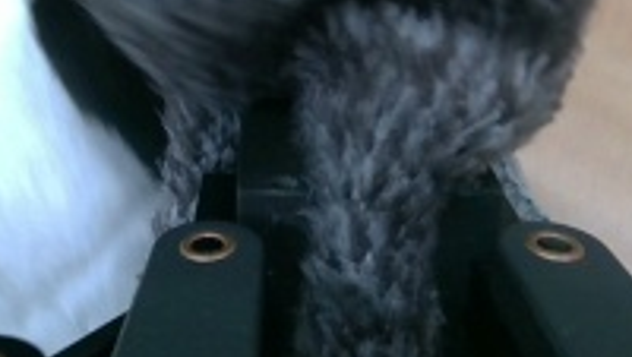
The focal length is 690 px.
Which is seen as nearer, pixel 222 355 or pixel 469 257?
pixel 222 355

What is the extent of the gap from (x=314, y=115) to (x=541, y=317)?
3.1cm

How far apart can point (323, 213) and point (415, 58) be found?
1.9 cm

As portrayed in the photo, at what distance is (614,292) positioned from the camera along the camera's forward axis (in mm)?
67

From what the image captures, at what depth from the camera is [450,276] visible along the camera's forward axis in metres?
0.078

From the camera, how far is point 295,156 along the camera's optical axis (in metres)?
0.079

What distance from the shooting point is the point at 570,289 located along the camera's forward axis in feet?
0.222

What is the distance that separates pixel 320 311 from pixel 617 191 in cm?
13.1

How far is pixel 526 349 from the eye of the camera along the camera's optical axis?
0.214 ft

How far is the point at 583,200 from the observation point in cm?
18.2

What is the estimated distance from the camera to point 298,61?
0.078 meters

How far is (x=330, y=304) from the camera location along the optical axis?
0.076 m

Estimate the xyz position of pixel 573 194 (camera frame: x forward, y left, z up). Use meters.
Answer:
(0.183, -0.067, -0.004)

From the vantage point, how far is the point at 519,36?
74 mm

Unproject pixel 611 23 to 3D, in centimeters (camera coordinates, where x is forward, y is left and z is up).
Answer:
(20.1, -8.6, 4.6)

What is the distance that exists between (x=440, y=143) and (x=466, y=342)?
0.022 m

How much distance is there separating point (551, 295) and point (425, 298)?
0.56 inches

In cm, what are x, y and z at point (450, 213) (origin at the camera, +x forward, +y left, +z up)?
(7.7, -1.5, -0.4)
